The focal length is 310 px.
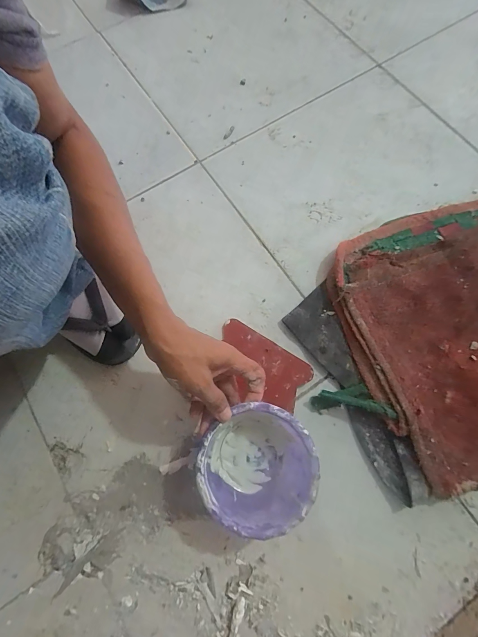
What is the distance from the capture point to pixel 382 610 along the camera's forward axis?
1.251ft

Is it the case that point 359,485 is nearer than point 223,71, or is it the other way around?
point 359,485

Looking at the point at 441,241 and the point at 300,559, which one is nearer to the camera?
the point at 300,559

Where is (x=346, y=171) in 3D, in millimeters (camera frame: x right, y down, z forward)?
(178, -246, 517)

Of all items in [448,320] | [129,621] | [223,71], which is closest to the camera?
[129,621]

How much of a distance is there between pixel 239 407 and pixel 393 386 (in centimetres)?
19.3

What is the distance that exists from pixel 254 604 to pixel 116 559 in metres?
0.167

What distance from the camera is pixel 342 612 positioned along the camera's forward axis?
0.379 metres

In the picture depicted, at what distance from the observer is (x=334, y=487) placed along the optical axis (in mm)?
415

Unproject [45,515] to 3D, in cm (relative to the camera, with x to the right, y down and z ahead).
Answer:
(-24.1, 24.2, 39.7)

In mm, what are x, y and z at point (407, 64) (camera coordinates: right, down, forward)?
(316, -478, 573)

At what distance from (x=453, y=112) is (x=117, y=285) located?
639 mm

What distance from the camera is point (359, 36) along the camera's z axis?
1.994ft

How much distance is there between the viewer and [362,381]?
0.423 metres

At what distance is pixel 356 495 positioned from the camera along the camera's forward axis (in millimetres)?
410

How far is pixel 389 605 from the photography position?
38.2cm

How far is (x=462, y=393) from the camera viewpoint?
416 millimetres

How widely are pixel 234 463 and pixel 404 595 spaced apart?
0.233 meters

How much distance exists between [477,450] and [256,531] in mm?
282

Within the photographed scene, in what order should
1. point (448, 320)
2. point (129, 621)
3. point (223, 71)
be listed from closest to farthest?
point (129, 621) → point (448, 320) → point (223, 71)

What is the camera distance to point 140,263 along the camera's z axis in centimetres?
31.6

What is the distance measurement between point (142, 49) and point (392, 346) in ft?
2.294
